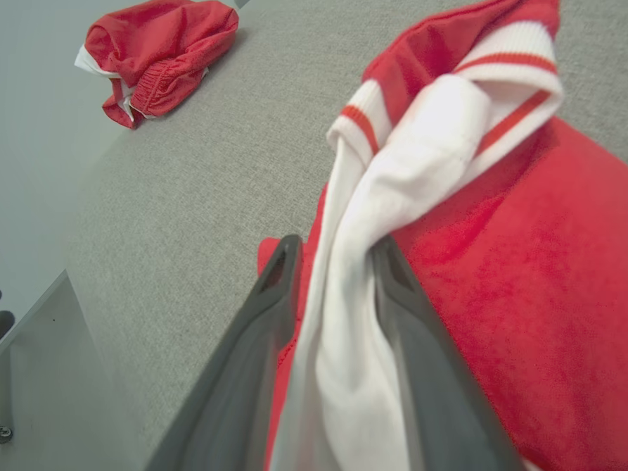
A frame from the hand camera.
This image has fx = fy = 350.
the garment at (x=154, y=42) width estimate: 128 mm.
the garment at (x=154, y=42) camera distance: 312 mm.
